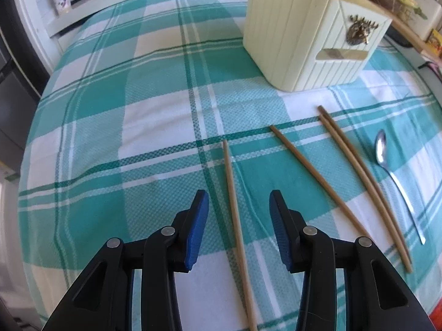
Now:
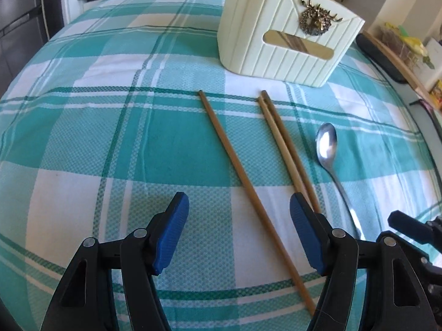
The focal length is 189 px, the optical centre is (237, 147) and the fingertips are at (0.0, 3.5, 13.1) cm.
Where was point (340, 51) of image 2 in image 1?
[372, 50]
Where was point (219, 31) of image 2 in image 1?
[247, 41]
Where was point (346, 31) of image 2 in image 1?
[379, 33]
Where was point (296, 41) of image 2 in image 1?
[341, 52]
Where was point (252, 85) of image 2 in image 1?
[308, 102]
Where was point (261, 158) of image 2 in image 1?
[342, 177]
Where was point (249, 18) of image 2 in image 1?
[305, 39]
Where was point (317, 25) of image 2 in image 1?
[362, 37]
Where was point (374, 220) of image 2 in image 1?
[417, 194]
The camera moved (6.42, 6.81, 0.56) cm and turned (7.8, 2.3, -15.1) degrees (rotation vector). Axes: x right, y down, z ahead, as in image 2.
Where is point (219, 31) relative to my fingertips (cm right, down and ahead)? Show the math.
Same point in image 1: (247, 41)
Lens distortion: too large to triangulate
Depth by eye ≈ 23.6 cm
Right of the camera ≈ -2.7 cm
Down from the camera ≈ -16.8 cm
Offset = (right, down, depth) − fingertips = (-2.7, -16.8, 23.6) − (0.0, 3.5, 13.1) = (-2.7, -20.3, 10.5) cm
Between the fingers? no
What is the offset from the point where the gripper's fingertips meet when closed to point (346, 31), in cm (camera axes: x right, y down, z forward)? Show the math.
Same point in image 1: (379, 33)
Lens distortion: too large to triangulate
Depth by eye ≈ 16.3 cm
Right of the camera ≈ 12.7 cm
Down from the camera ≈ -13.6 cm
Offset = (right, down, depth) − fingertips = (12.7, -13.6, 16.3) − (0.0, 3.5, 13.1) = (12.7, -17.1, 3.2) cm
Between the fingers? no
